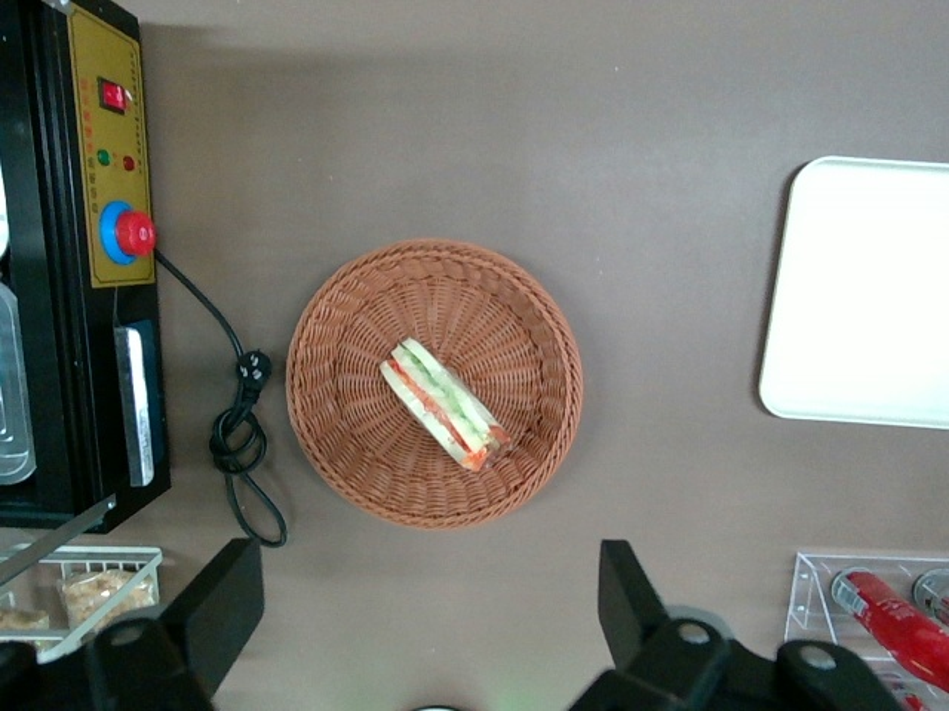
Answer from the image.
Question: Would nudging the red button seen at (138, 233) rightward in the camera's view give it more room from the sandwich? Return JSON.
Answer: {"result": "no"}

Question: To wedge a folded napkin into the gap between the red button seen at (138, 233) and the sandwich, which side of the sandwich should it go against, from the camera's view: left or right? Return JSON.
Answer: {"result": "left"}

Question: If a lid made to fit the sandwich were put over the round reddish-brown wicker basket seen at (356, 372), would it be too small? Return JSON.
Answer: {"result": "yes"}

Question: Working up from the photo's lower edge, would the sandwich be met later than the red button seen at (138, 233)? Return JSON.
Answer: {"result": "no"}

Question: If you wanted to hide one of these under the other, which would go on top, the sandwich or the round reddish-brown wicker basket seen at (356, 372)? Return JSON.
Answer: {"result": "the round reddish-brown wicker basket"}

